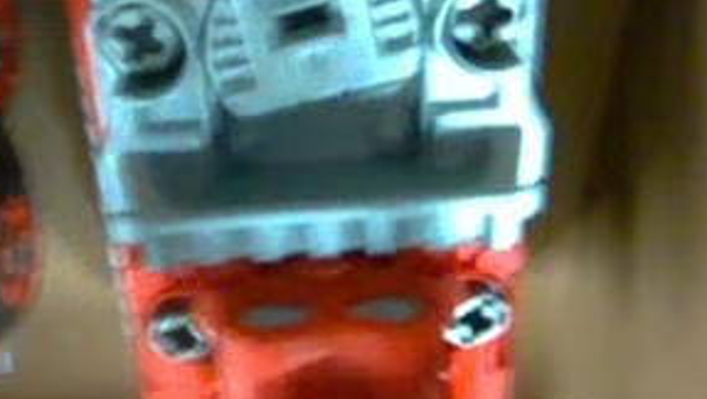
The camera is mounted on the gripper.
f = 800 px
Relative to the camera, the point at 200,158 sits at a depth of 4 inches.
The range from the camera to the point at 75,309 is 7 inches.
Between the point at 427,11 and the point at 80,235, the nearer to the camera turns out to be the point at 427,11.
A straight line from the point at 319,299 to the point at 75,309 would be 4 inches long.
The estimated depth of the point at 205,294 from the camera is 4 inches.
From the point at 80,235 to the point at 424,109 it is 4 inches.
